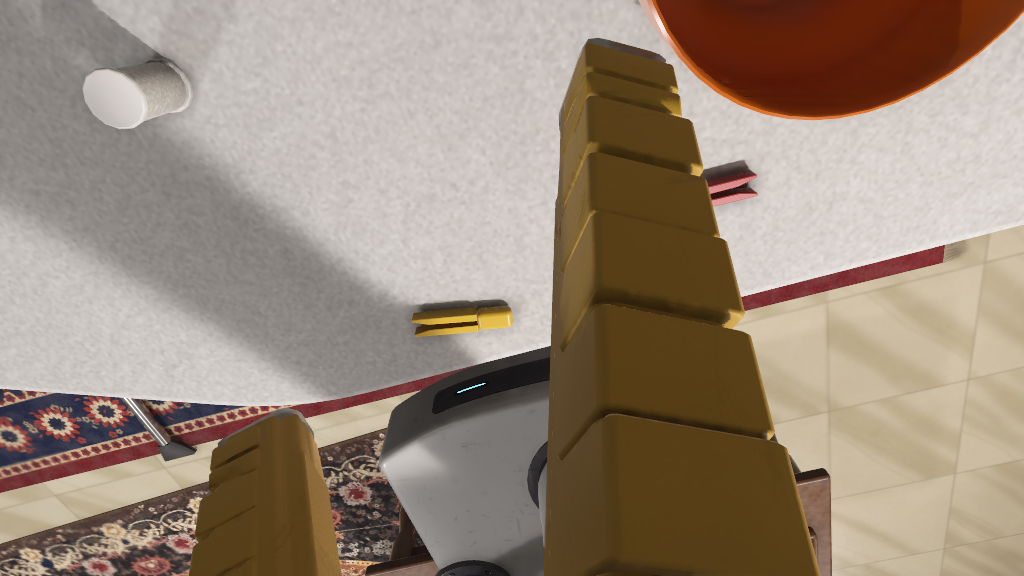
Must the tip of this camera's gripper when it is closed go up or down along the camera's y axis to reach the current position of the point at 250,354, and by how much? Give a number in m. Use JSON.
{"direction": "down", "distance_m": 0.030}

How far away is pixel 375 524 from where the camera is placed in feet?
5.890

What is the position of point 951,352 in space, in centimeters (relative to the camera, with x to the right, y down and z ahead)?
(124.6, 18.3, 151.4)

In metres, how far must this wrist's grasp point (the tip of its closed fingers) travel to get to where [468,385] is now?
0.383

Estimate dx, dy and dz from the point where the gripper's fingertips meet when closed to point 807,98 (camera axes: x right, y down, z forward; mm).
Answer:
(140, -112, 117)

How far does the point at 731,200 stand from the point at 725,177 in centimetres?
1.5

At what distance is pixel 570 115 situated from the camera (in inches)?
3.55

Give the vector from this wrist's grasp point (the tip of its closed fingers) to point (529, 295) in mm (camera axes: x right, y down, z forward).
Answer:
(11, -15, 245)

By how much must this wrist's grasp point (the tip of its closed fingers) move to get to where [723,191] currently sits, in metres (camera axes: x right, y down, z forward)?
(0.136, -0.083, 0.208)

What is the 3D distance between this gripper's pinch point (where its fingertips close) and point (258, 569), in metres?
0.071

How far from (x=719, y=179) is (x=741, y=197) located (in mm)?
18

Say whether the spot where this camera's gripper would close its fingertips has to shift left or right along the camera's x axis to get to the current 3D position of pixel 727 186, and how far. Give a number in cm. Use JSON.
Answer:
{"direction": "right", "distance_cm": 13.4}

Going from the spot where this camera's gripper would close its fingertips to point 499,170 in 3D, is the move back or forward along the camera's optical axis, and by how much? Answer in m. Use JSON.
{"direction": "forward", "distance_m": 0.201}

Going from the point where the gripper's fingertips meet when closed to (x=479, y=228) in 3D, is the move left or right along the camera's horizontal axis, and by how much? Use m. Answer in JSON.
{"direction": "left", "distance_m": 0.024}

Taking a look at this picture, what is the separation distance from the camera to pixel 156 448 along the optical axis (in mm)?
1613

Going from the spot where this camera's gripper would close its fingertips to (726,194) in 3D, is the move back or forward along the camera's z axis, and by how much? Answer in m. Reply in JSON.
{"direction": "forward", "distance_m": 0.203}

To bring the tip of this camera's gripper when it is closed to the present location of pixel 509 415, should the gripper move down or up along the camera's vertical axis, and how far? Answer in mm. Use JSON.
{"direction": "down", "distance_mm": 93}

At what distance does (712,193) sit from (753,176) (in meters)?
0.026

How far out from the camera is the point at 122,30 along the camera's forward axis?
0.980ft

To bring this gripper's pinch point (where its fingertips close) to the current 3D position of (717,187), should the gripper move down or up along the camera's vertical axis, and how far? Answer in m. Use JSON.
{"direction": "up", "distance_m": 0.084}
